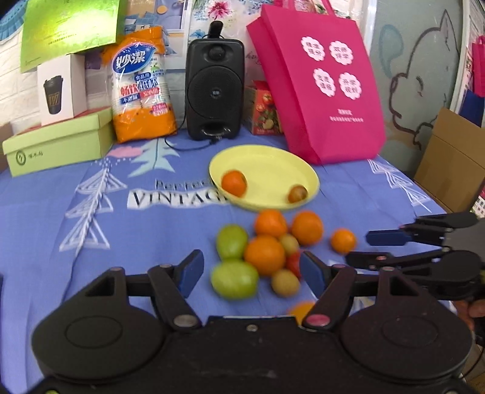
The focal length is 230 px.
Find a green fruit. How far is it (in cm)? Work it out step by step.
Location: (233, 279)
Edges: (211, 280), (258, 280)
Span in the image = 258 − 211 = 47 px
True span ≈ 4.3 cm
Distance from the camera = focal length × true span ÷ span in the image = 230 × 4.3 ÷ 47 = 21.0 cm
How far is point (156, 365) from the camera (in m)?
0.040
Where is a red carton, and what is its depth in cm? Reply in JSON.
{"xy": [260, 116], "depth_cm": 51.3}
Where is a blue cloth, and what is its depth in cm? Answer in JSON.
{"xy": [138, 208], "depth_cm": 28.9}
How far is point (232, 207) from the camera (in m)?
0.324
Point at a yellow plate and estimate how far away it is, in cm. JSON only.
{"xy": [272, 170], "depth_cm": 41.8}
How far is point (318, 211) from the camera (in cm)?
33.7
